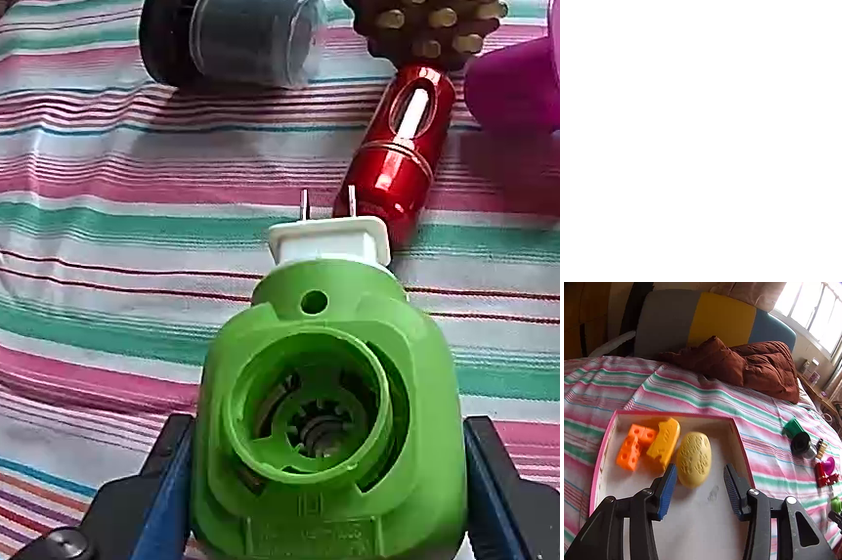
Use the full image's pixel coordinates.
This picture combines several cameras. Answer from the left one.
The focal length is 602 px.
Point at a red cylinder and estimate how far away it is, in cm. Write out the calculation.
Pixel: (401, 143)
Endpoints: (366, 131), (437, 166)
Size in the image = √((437 - 366)² + (166 - 131)²) = 79 px
Actual size ≈ 2.4 cm
Distance from the camera = focal length · actual size / size in the image = 602 · 2.4 / 79 = 18.3 cm
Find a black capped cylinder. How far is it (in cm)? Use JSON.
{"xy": [225, 36], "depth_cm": 22.2}
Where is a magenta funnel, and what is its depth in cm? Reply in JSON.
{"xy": [547, 75], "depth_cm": 16.8}
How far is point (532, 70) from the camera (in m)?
0.171
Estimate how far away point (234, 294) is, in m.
0.184
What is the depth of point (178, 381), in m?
0.169
